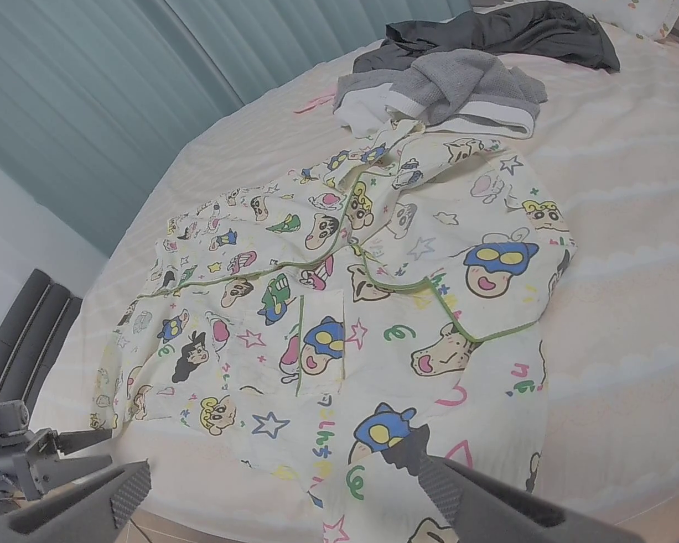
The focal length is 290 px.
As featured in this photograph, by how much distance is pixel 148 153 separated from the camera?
1518mm

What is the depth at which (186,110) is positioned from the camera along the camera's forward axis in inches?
54.54

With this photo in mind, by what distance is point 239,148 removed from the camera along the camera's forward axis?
74.7 cm

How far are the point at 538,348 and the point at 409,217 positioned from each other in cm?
15.9

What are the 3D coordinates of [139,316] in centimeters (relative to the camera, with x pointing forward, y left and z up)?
(39.0, 32.7, -6.6)

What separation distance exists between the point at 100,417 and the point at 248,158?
1.990 ft

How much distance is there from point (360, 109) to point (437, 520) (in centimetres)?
51.7

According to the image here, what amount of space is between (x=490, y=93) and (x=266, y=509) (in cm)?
51.7

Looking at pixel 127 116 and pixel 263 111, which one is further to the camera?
pixel 127 116

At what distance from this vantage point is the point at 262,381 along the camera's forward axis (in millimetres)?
221

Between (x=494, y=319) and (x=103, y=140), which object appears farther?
(x=103, y=140)

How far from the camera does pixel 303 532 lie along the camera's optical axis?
151 millimetres

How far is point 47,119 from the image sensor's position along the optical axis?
1.119 meters

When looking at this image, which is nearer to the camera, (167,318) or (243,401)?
(243,401)

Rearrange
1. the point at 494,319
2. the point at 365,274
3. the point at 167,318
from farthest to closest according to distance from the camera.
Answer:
1. the point at 167,318
2. the point at 365,274
3. the point at 494,319

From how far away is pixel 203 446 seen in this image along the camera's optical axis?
20.2cm

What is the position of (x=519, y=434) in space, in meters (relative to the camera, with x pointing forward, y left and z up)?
(0.133, -0.105, -0.083)

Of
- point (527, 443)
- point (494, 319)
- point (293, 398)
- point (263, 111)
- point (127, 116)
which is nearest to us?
point (527, 443)

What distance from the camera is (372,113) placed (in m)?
0.436

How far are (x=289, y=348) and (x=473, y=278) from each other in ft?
0.500

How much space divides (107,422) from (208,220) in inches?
14.69

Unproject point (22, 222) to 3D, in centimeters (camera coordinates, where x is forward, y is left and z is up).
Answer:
(129.3, 223.2, 49.1)

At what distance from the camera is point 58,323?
4.358ft
